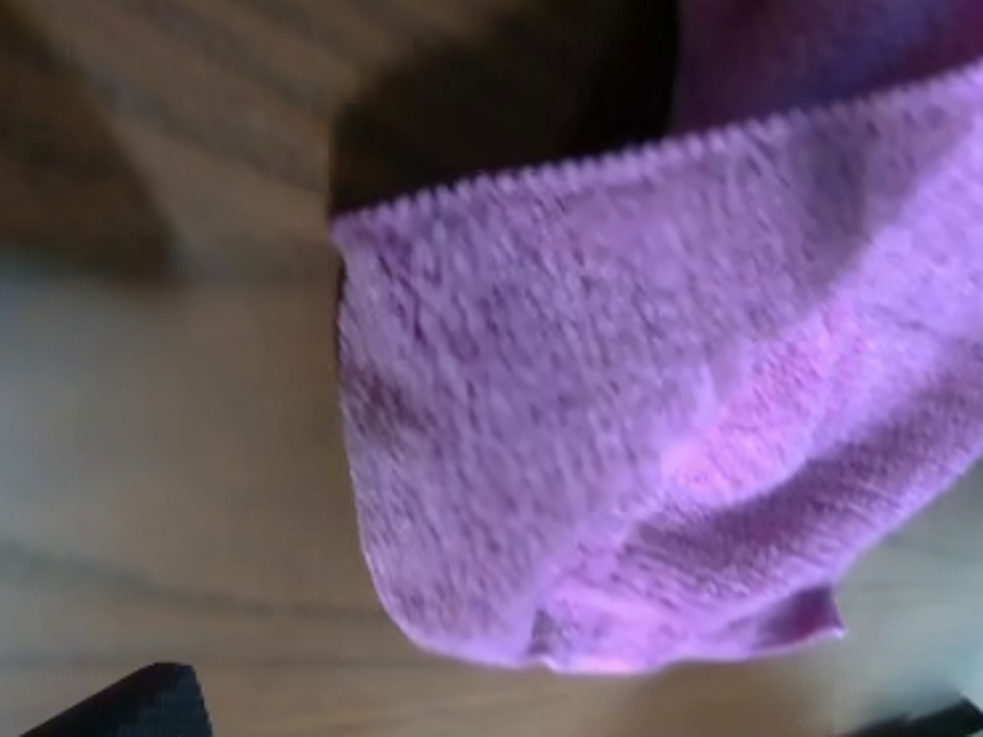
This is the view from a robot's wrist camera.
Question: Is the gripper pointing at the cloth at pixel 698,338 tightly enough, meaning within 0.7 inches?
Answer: Nope.

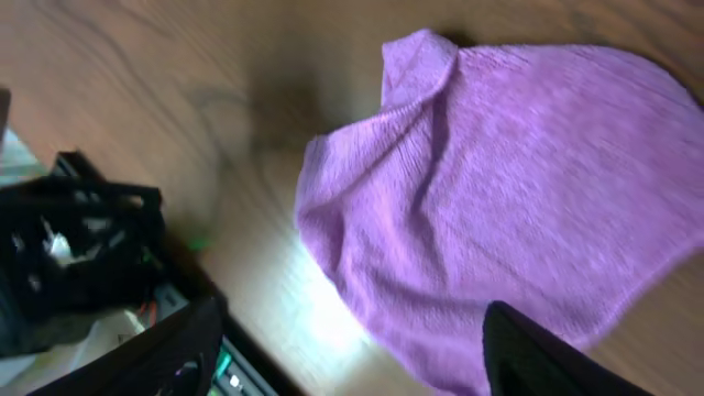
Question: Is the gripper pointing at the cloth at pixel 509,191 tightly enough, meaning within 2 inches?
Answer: Nope.

